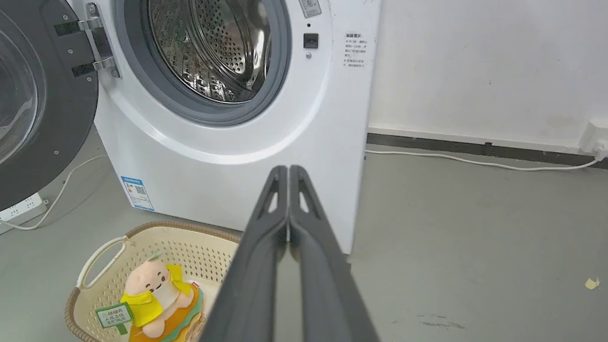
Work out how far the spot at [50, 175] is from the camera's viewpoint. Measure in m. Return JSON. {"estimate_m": 0.511}
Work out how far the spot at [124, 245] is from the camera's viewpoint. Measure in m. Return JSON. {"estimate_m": 0.540}
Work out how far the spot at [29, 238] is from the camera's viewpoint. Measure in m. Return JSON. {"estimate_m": 0.734}
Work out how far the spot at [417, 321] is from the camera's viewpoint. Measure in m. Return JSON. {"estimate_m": 0.582}
